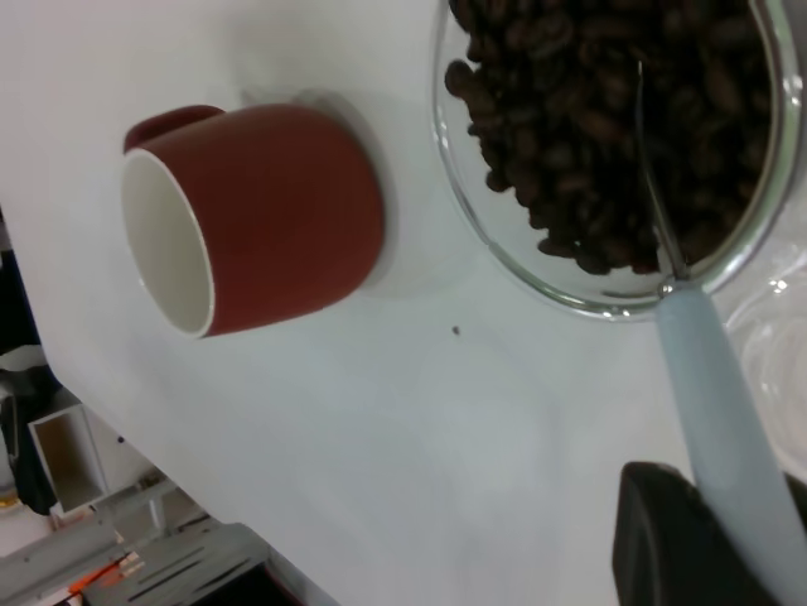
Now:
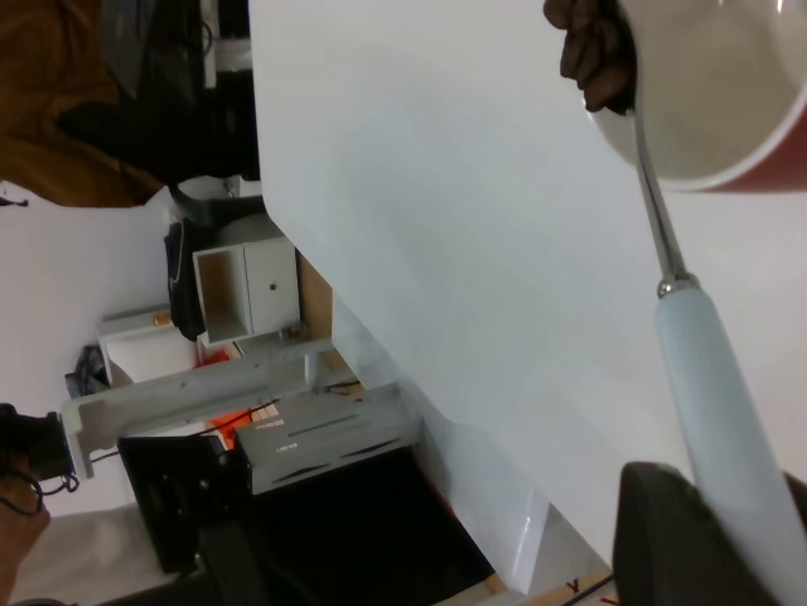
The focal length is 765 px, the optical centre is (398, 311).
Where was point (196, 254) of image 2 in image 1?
[32, 424]
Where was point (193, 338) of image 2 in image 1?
[46, 512]
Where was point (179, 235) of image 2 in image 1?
[11, 409]
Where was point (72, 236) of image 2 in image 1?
out of view
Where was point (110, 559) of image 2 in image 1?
out of view
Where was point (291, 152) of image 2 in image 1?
[61, 323]
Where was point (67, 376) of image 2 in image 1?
out of view
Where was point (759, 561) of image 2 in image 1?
on the gripper
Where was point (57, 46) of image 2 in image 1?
out of view
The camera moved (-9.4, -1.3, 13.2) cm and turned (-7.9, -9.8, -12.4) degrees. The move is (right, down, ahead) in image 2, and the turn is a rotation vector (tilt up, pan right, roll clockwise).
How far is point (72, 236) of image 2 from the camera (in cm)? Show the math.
Same point in image 1: out of view, so can't triangulate
Depth ≈ 330.1 cm
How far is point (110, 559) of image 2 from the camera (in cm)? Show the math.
Same point in image 1: out of view, so can't triangulate
Depth ≈ 113.7 cm
